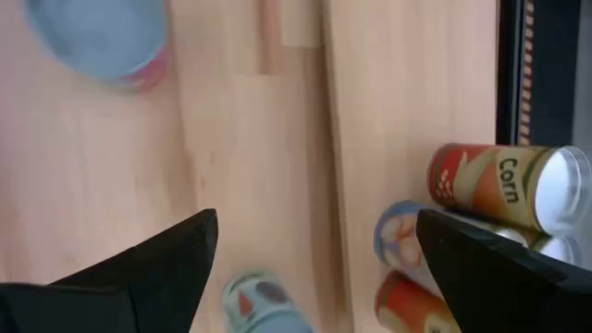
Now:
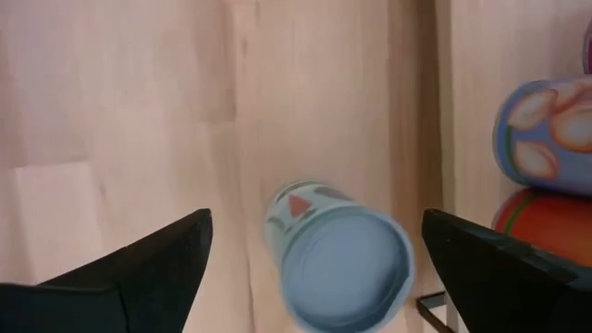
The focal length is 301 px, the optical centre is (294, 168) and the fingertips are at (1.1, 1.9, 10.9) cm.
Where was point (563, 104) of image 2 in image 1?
[405, 233]
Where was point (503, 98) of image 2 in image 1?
[379, 214]
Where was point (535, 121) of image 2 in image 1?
[392, 240]
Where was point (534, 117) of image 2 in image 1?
[391, 237]
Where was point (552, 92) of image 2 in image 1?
[401, 221]
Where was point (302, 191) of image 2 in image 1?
[248, 288]
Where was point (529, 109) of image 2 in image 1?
[390, 230]
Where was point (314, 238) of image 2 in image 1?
out of view
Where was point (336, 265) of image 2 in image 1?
out of view
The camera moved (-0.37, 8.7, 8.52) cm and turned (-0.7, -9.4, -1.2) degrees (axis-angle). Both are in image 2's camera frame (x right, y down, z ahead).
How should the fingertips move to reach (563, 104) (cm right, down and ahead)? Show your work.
Match in image 1: (405, 233)
Lens distortion: small
With the camera's turn undone = (405, 233) rotated by (0.7, 9.4, 1.2) degrees = (463, 237)
Parallax in y = 237 - 104 = 133 px
Pixels from centre = 237 - 168 = 69 px
Depth = (focal length * move down - pixels from centre * move ahead) / parallax = (301 * 8.7 - 69 * 8.52) / 133 = (2618.7 - 587.88) / 133 = 2030.82 / 133 = 15.3 cm
Right of the camera: about 13.9 cm
Down from the camera: about -3.3 cm
From the fingertips = (right, down, depth) - fingertips = (13.9, -3.3, 15.3) - (1.1, 1.9, 10.9) = (12.8, -5.2, 4.4) cm
Between the fingers? no
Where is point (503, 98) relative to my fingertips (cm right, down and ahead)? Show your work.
Match in image 1: (379, 214)
Lens distortion: small
With the camera's turn undone = (379, 214) rotated by (0.7, 9.4, 1.2) degrees = (434, 215)
Parallax in y = 215 - 98 = 117 px
Pixels from centre = 215 - 168 = 47 px
Depth = (focal length * move down - pixels from centre * move ahead) / parallax = (301 * 8.7 - 47 * 8.52) / 117 = (2618.7 - 400.44) / 117 = 2218.26 / 117 = 19.0 cm
Right of the camera: about 13.4 cm
Down from the camera: about -4.5 cm
From the fingertips = (right, down, depth) - fingertips = (13.4, -4.5, 19.0) - (1.1, 1.9, 10.9) = (12.3, -6.4, 8.1) cm
Between the fingers? no
